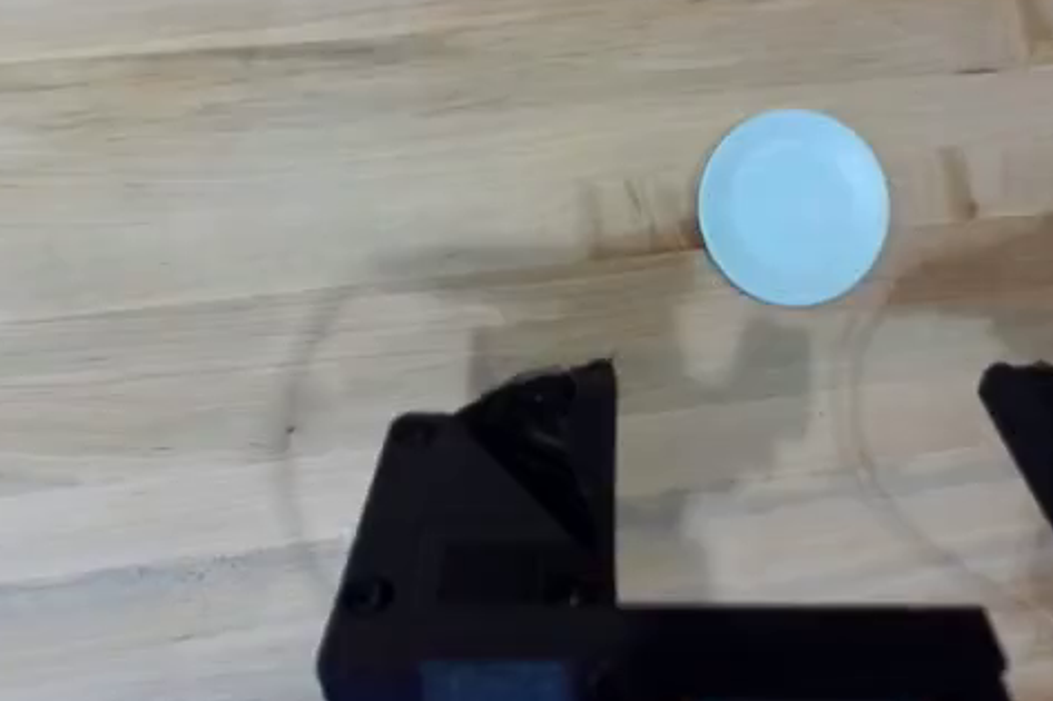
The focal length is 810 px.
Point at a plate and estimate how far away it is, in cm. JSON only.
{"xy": [793, 194], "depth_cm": 47.6}
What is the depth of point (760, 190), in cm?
47.4
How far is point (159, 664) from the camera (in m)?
0.440
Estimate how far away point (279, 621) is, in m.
0.447
